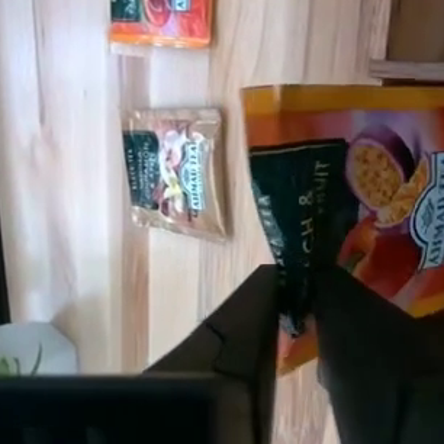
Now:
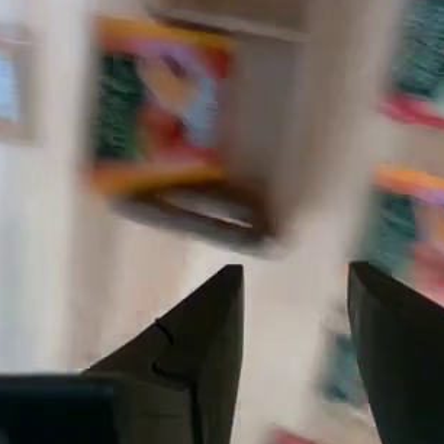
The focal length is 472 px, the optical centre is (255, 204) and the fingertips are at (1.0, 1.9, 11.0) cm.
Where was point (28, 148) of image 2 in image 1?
[224, 245]
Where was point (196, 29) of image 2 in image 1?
[433, 86]
